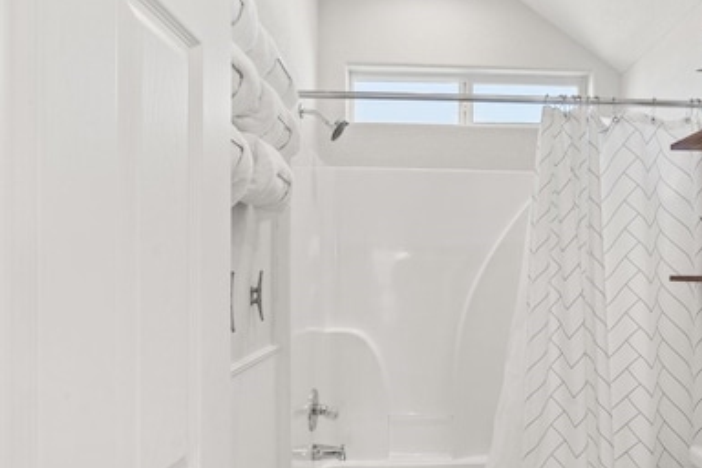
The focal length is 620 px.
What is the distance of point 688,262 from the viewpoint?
1838mm

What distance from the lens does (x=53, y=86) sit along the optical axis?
53 cm

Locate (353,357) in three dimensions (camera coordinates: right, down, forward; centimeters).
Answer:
(2, 56, 280)

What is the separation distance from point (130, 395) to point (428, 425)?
90.0 inches

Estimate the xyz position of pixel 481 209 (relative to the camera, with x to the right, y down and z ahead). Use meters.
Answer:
(0.61, -0.11, 2.82)

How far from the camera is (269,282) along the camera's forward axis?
1965 mm

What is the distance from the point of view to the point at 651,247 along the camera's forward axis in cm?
188

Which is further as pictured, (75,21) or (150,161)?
(150,161)

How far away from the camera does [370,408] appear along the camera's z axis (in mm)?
2770

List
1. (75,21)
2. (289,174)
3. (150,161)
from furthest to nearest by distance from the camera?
(289,174) > (150,161) > (75,21)

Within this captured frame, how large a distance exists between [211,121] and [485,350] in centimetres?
217

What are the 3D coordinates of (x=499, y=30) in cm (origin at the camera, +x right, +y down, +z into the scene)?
(74, -101, 302)

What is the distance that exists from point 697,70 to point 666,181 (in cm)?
38

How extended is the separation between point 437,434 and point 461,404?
17 cm

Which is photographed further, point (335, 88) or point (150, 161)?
point (335, 88)

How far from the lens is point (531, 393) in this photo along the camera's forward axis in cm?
184

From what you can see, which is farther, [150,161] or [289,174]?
[289,174]

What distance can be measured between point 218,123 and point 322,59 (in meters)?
2.29

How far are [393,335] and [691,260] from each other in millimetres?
1374

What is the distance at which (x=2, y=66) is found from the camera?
0.48 metres

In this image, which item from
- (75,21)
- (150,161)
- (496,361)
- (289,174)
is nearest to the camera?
(75,21)

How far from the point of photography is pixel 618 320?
6.20ft

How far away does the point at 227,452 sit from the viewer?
94 centimetres
